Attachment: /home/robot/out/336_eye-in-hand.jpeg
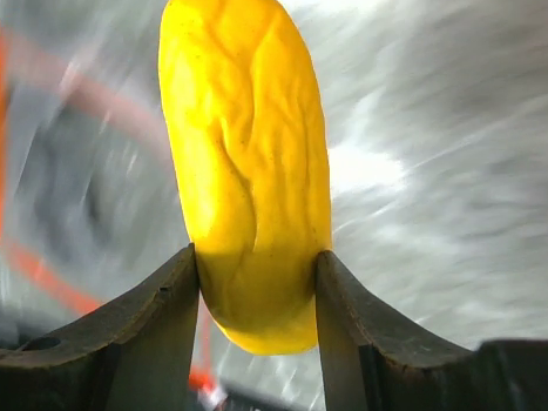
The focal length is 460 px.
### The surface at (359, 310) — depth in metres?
About 0.093m.

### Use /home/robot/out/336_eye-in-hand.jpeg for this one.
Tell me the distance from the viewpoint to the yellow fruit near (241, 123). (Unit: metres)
About 0.119m.

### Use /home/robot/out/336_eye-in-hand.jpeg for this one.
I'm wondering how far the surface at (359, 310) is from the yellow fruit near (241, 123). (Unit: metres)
About 0.056m.

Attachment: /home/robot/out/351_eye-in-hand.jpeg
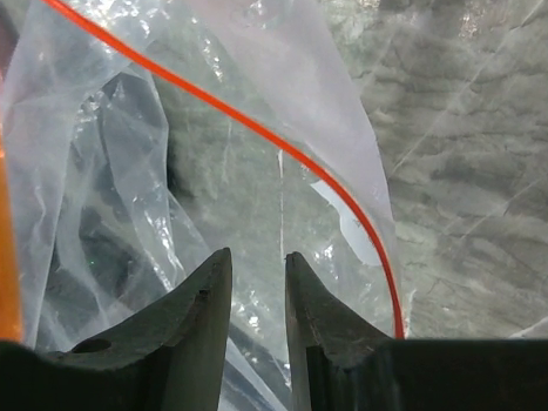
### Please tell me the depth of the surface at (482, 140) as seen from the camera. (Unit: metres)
About 0.147m.

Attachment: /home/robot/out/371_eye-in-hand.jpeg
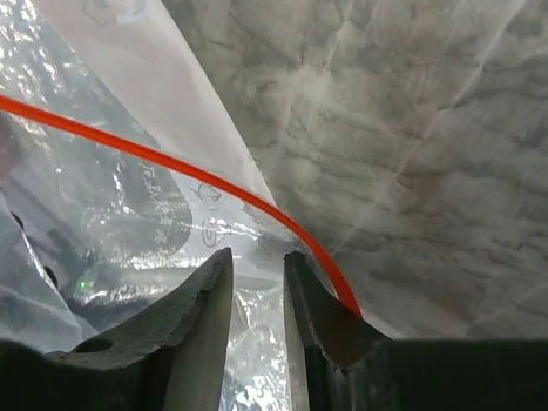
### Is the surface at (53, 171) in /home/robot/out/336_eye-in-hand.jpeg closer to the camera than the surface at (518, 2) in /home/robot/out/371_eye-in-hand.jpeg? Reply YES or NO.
NO.

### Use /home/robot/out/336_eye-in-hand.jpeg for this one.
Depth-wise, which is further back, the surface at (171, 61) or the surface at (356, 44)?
The surface at (356, 44).

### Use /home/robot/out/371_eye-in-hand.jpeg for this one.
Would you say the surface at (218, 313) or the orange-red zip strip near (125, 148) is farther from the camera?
The orange-red zip strip near (125, 148).

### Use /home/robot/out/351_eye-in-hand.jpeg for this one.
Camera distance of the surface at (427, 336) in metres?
About 0.217m.

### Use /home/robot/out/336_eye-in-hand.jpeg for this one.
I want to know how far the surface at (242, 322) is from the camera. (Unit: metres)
About 0.137m.

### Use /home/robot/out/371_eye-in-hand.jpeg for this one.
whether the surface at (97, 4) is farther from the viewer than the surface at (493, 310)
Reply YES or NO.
YES.

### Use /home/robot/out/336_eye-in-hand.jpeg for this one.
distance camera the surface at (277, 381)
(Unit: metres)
About 0.390m.

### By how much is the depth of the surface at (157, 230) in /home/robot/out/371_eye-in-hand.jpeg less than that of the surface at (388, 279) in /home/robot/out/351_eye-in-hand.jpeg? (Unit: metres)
0.053m.

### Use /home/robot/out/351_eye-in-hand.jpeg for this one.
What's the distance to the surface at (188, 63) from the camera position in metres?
About 0.230m.

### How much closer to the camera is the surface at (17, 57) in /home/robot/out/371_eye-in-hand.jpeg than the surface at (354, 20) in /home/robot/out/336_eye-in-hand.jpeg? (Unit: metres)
0.106m.

